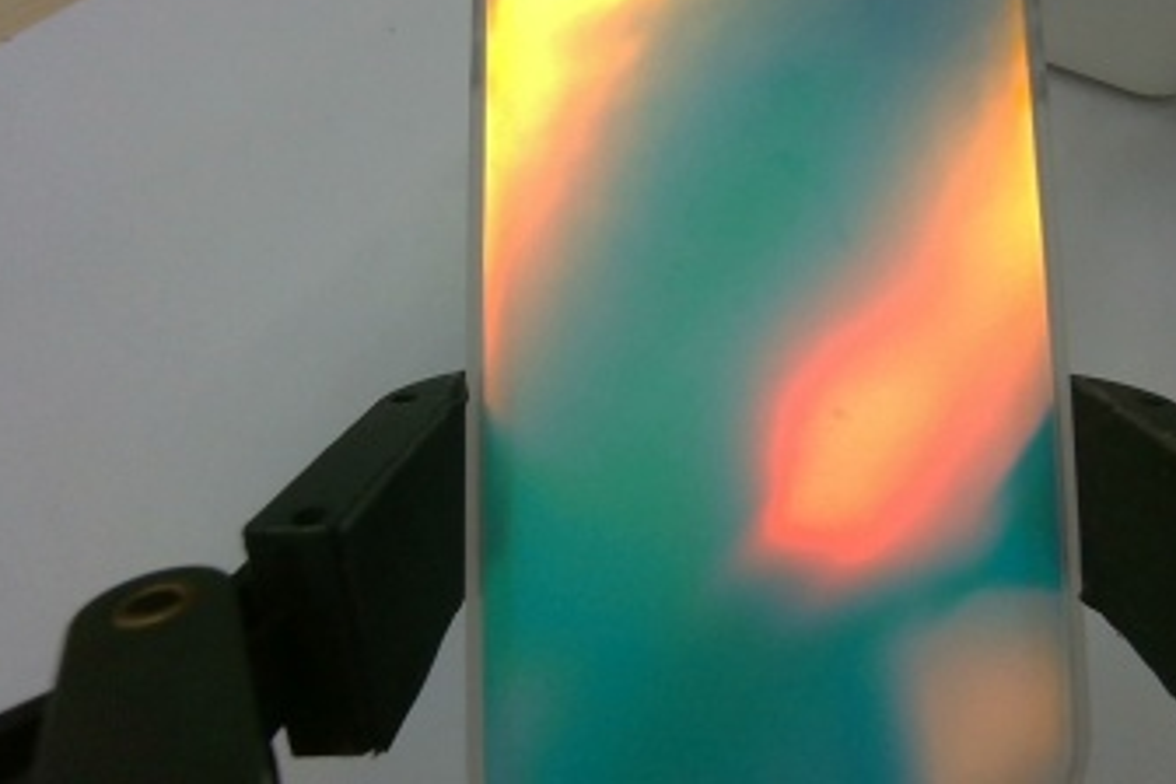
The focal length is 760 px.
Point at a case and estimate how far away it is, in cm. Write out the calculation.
Pixel: (768, 379)
Opposite edges: (477, 363), (1058, 363)
Span in pixels = 1058 - 477 = 581 px
Physical span ~ 6.2 cm
Distance from the camera = focal length * physical span / span in pixels = 760 * 6.2 / 581 = 8.1 cm
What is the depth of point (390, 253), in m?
0.233
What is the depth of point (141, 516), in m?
0.186
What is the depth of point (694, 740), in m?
0.076
